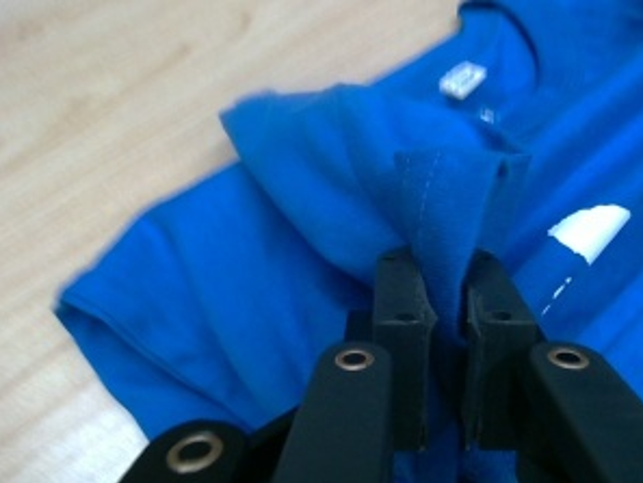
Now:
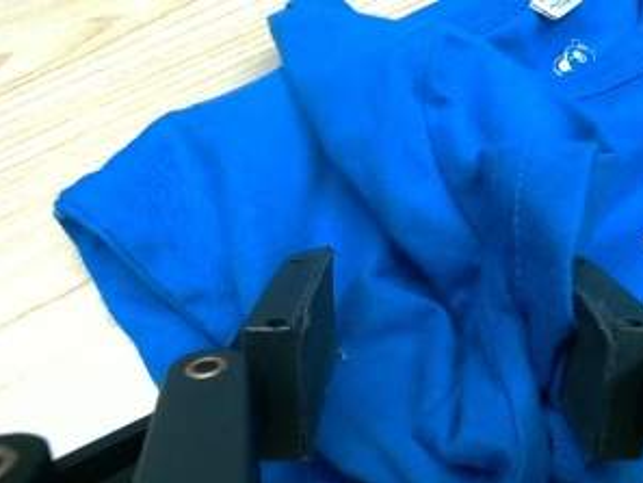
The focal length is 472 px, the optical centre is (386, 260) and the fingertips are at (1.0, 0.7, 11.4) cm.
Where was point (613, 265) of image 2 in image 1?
[522, 258]
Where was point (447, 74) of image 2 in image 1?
[364, 113]
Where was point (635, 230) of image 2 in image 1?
[541, 226]
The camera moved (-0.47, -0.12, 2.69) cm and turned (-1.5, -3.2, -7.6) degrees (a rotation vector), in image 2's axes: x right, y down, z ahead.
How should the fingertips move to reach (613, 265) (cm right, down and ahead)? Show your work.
Same point in image 1: (522, 258)
Lens distortion: small
Without the rotation = (522, 258) rotated by (1.5, 3.2, 7.6) degrees = (551, 266)
Shift in x = 551 − 613 = -62 px
Pixels from centre = 551 − 386 = 165 px
Depth = (focal length × move right − pixels from centre × move ahead) / shift = (472 × (-0.47) − 165 × 2.69) / (-62) = (-221.84 − 443.85) / (-62) = -665.69 / (-62) = 10.7 cm
Right of the camera = (x − centre x) × depth / focal length = (613 − 386) × 10.7 / 472 = 5.1 cm
Down from the camera = (y − centre y) × depth / focal length = (265 − 260) × 10.7 / 472 = 0.1 cm
From the fingertips = (right, down, depth) − fingertips = (5.1, 0.1, 10.7) − (1.0, 0.7, 11.4) = (4.1, -0.6, -0.7) cm
Between the fingers? maybe
